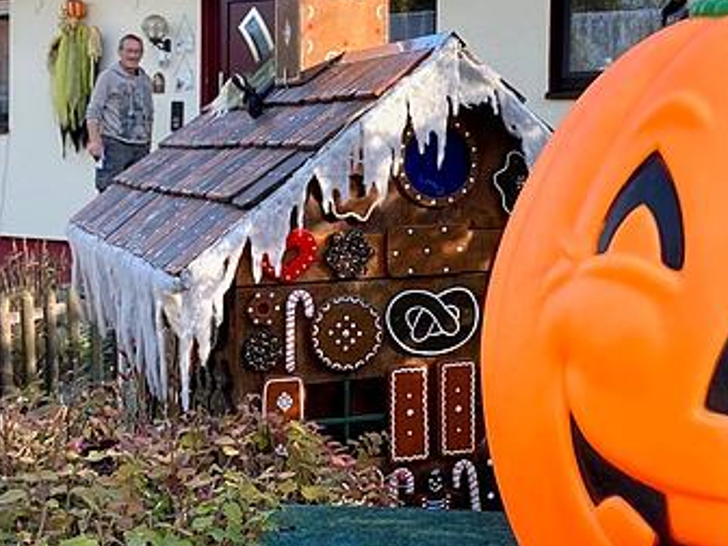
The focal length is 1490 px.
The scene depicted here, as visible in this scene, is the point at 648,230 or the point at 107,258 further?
the point at 107,258

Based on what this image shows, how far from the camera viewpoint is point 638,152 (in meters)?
2.23

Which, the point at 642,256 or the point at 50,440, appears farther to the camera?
the point at 50,440

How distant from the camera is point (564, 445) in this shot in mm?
2242

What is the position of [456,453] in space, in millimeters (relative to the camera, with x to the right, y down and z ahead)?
(297, 582, 4837)

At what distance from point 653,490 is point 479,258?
8.76 ft

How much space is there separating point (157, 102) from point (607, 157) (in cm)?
951

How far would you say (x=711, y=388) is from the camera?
2.09 meters

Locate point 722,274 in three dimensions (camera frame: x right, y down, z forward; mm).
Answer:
(504, 2, 2091)

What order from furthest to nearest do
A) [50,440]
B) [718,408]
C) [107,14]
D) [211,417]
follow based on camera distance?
[107,14] → [211,417] → [50,440] → [718,408]

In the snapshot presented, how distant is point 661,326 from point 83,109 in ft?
34.1

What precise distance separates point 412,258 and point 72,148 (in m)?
7.99

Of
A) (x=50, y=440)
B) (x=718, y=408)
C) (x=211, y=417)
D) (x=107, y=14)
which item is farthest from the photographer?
(x=107, y=14)

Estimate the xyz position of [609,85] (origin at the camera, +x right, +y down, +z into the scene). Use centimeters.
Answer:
(39, -30, 237)

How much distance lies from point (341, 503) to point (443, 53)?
144cm

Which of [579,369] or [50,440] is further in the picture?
[50,440]

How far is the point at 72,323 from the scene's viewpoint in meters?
6.50

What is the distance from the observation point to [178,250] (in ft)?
13.9

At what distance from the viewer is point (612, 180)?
225 centimetres

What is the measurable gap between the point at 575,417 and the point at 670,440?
176 millimetres

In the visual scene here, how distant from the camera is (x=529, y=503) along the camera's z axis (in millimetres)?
2315

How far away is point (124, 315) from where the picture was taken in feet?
15.3

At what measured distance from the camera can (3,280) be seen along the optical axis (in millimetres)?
7870
